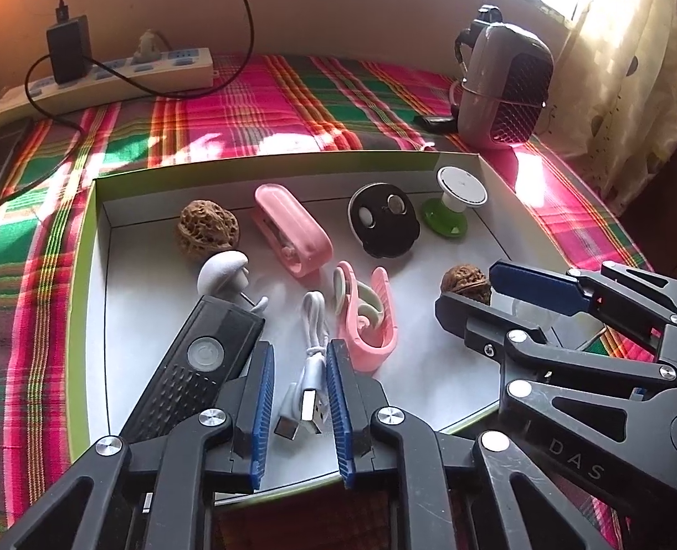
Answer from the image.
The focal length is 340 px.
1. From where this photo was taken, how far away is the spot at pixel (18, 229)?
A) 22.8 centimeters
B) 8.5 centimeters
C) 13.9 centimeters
C
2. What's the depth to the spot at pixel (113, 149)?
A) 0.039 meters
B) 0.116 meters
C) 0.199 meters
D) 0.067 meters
C
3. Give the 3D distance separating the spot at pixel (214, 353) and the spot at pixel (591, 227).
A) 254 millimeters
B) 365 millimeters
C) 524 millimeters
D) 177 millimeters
B
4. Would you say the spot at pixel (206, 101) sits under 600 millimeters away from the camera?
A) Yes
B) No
A
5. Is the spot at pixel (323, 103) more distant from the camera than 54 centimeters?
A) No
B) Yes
A
